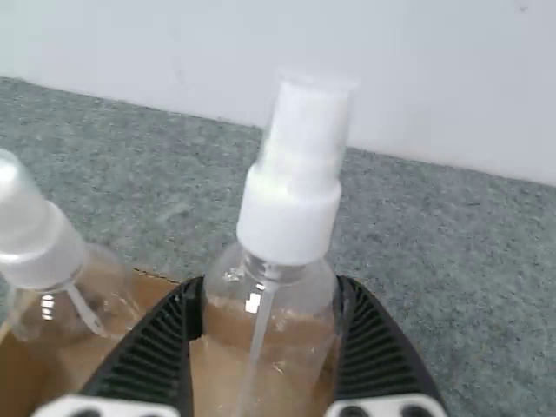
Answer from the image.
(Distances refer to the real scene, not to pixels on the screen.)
Question: Based on this photo, what's the distance between the point at (493, 20) and the point at (184, 228)?
Answer: About 0.259 m.

Question: Now determine: the point at (184, 228) or the point at (420, 90), which is farther from the camera?
Answer: The point at (420, 90).

Question: Let me know the depth of the point at (82, 157).
Answer: About 0.306 m.

Question: Say how far the point at (332, 32) is from the point at (420, 90).
Answer: About 0.085 m.

Question: Distance of the point at (493, 20) from the lens?
Answer: About 0.273 m.

Question: How far would I have to move to get from the point at (362, 207) to the point at (82, 157) in a straight line?
Answer: About 0.221 m.

